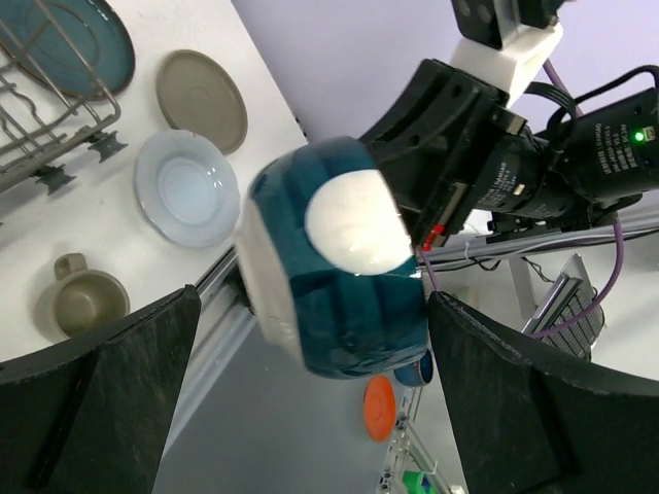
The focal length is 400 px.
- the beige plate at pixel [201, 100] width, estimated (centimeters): 14.0
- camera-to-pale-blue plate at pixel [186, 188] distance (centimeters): 50.5
